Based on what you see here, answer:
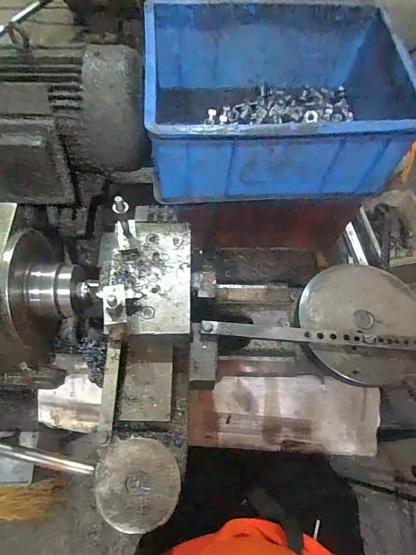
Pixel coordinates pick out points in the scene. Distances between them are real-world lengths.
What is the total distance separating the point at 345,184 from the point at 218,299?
0.943ft

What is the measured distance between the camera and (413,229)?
2.557 feet

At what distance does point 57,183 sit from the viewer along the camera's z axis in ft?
1.98

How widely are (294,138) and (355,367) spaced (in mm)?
345

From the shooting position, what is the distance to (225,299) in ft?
1.84

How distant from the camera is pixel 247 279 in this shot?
720mm

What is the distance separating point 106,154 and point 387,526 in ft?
2.57

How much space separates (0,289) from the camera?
1.201 feet

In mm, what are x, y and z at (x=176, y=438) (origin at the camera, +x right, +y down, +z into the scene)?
(-41, 210, 429)

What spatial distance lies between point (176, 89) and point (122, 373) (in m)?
0.58

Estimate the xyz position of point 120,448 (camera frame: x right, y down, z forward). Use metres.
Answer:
(-0.106, 0.209, 0.397)

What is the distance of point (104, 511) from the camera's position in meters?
0.36

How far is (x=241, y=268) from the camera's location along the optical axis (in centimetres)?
73.2

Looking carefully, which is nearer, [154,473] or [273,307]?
[154,473]

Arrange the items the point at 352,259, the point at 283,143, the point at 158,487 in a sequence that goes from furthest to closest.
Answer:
1. the point at 352,259
2. the point at 283,143
3. the point at 158,487

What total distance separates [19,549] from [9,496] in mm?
179

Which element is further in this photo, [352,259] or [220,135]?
[352,259]

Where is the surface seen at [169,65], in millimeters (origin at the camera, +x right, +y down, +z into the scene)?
(-76, -395, 712)

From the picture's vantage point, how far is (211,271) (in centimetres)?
55.9

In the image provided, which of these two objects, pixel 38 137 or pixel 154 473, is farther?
pixel 38 137

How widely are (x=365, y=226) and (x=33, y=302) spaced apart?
0.66 meters

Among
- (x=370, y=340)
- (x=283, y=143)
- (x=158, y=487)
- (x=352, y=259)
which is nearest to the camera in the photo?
(x=158, y=487)

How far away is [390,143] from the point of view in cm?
53.8
